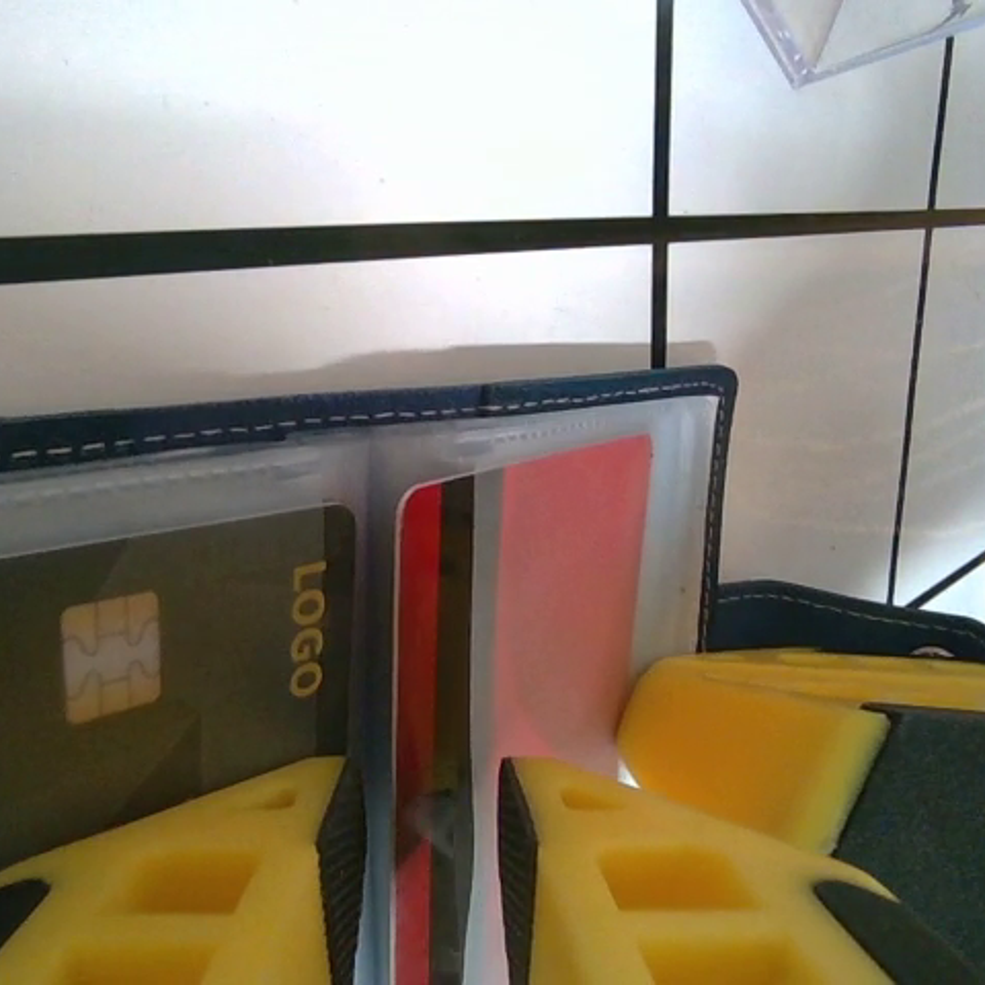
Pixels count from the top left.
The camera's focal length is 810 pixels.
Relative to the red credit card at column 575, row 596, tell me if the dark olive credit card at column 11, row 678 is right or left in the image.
left
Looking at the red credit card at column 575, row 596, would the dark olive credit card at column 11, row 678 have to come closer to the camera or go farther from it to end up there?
farther
